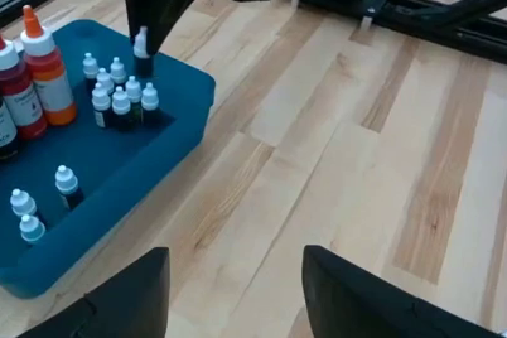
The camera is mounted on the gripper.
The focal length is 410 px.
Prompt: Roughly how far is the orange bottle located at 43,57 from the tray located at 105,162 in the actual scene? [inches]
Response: ~4.4 in

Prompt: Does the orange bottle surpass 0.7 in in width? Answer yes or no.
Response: yes

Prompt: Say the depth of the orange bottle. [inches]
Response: ~14.6 in

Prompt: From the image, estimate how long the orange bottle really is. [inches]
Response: ~4.7 in

